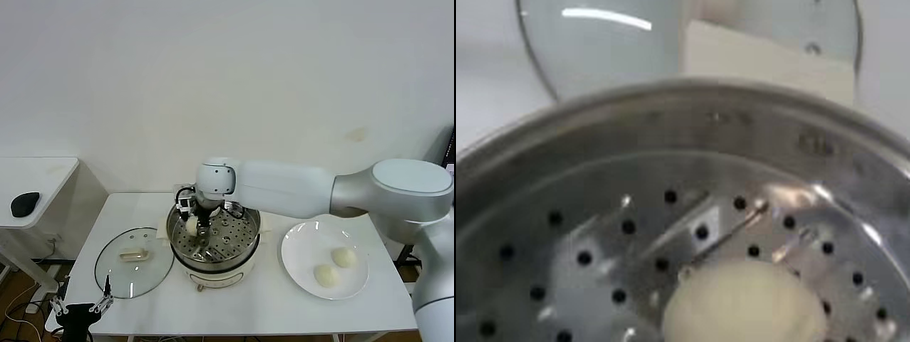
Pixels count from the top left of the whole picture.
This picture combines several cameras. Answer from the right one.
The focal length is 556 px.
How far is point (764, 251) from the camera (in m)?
0.276
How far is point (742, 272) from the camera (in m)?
0.230
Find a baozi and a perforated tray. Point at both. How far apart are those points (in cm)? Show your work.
Baozi: at (744, 324), depth ≈ 21.8 cm
Perforated tray: at (485, 332), depth ≈ 23.7 cm
Difference in the image plane ≈ 11.1 cm
Depth difference = 23.7 - 21.8 = 1.9 cm
Straight-line distance = sqrt(difference in the image plane^2 + depth difference^2) = sqrt(11.1^2 + 1.9^2) = 11.3 cm
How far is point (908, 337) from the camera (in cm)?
28.0
